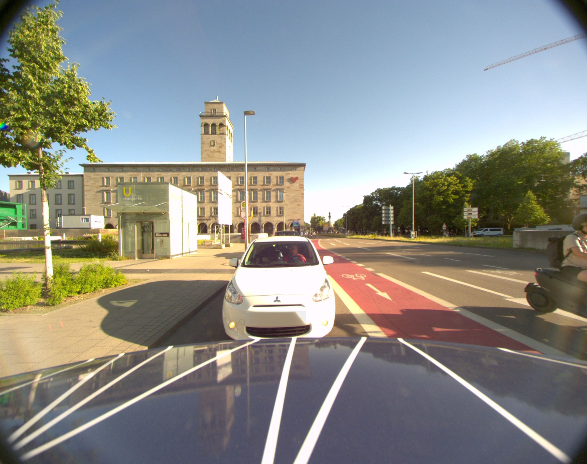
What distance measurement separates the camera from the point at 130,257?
1129 centimetres

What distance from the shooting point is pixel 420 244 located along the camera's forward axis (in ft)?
66.0

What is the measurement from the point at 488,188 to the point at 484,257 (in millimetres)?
57406

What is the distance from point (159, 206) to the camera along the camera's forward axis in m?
11.2

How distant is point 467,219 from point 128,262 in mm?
46027

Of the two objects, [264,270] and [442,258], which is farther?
[442,258]

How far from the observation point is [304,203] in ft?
184

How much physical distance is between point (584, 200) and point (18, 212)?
12325cm

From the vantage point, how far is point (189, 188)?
181 ft

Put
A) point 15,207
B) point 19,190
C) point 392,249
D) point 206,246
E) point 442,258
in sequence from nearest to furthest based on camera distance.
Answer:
point 442,258
point 392,249
point 206,246
point 15,207
point 19,190

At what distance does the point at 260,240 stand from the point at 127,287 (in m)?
22.7

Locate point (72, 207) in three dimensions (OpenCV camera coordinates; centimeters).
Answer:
(-6299, -745, 5835)

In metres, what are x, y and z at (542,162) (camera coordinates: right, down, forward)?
(62.78, -18.11, 52.26)

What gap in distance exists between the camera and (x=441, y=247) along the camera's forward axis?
16.3 metres

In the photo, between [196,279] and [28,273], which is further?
[28,273]

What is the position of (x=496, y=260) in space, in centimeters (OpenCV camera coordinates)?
(964, 124, 985)

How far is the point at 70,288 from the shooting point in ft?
15.6

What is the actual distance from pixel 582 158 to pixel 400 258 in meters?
80.5

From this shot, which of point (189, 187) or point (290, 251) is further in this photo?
point (189, 187)

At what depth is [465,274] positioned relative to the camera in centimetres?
728

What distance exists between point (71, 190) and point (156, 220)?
7363 cm

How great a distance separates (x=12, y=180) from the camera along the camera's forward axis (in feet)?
190

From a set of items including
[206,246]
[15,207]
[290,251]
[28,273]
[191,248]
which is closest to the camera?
[290,251]
